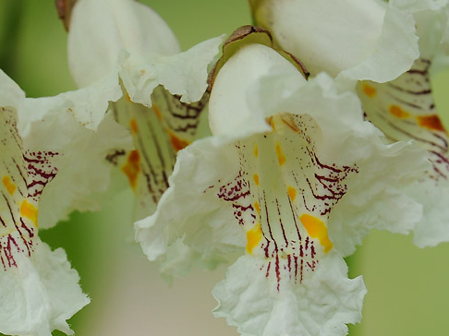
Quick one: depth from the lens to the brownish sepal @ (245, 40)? About 16.2 centimeters
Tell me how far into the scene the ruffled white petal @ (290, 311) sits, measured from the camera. About 15.4 centimeters
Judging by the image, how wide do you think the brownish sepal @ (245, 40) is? About 1.0 centimeters
